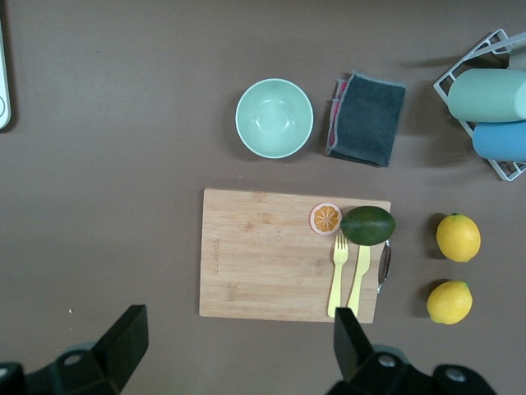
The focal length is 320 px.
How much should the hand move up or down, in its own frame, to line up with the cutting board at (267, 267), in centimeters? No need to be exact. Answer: Down by 11 cm
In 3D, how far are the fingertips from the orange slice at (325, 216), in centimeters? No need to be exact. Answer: Approx. 41 cm
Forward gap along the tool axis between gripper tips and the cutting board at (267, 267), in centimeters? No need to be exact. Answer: Approx. 40 cm
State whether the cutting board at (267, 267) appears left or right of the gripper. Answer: Right
